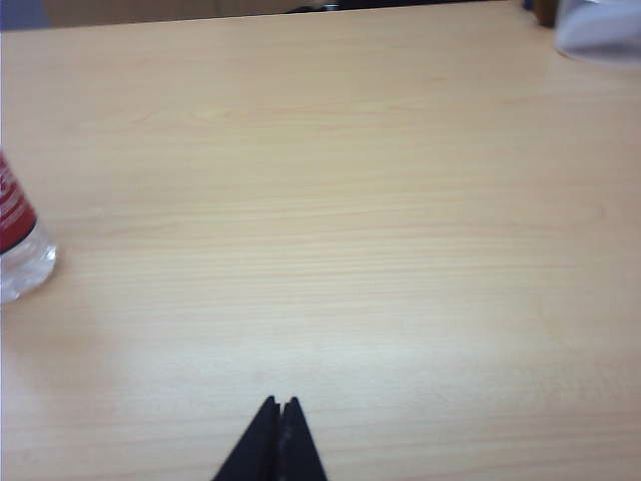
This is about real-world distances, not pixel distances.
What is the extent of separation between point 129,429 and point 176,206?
0.599ft

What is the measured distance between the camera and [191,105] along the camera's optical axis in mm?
505

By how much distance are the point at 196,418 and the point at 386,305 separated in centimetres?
11.8

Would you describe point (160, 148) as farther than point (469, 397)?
Yes

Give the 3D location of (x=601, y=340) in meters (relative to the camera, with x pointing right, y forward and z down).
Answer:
(0.144, 0.240, 0.053)

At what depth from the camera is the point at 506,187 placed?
0.355 m

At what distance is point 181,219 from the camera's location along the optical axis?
13.37 inches

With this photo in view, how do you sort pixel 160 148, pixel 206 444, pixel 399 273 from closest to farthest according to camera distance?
1. pixel 206 444
2. pixel 399 273
3. pixel 160 148

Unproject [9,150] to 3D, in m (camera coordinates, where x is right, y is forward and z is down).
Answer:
(-0.305, 0.439, -0.085)

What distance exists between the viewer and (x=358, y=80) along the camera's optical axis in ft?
1.783

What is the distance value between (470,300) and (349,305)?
7.1cm

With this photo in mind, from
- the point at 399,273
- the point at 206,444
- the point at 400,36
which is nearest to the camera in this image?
the point at 206,444

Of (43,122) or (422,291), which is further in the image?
(43,122)

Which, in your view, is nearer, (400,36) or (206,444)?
(206,444)

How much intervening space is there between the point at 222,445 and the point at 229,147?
287mm

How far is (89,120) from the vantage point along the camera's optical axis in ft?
1.594

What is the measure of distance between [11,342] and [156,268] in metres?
0.087

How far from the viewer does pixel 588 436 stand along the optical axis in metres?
0.201

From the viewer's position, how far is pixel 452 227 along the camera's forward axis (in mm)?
319

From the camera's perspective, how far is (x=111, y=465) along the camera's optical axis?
0.652 ft

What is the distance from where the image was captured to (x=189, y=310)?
0.268 m

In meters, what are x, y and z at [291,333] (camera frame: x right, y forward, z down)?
(-0.019, 0.252, 0.052)

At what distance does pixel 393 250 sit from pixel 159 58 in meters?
0.502
